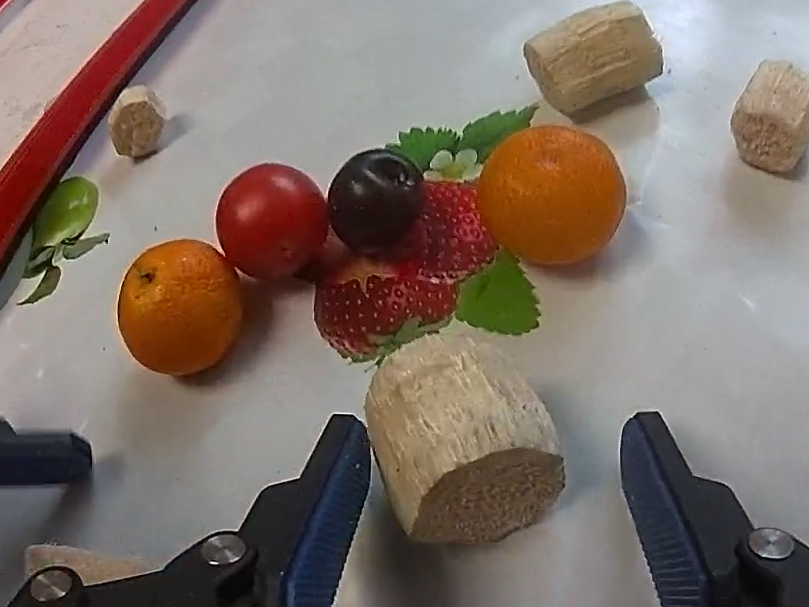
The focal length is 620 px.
**Tap the orange at pixel (x=551, y=190) on its right side, camera view. Does the orange at pixel (x=551, y=190) end up farther or closer, relative to the red tomato at pixel (x=273, y=226)?
[a] farther
[b] closer**
[b]

**Suppose someone pokes the red tomato at pixel (x=273, y=226) so it slides right in the picture; does it go toward the centre or away from the centre of the frame?
[a] toward the centre
[b] away from the centre**
[a]

